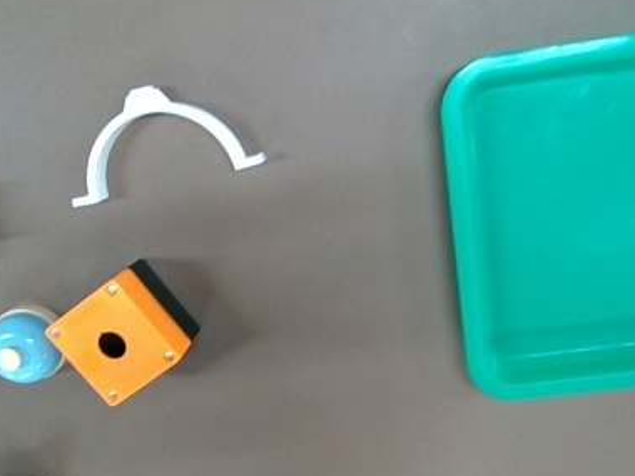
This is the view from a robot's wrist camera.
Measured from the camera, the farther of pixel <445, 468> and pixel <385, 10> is pixel <445, 468>.
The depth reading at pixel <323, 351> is 53.6 cm.
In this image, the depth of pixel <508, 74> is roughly 45.5 cm.
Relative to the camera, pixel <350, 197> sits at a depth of 50.5 cm.
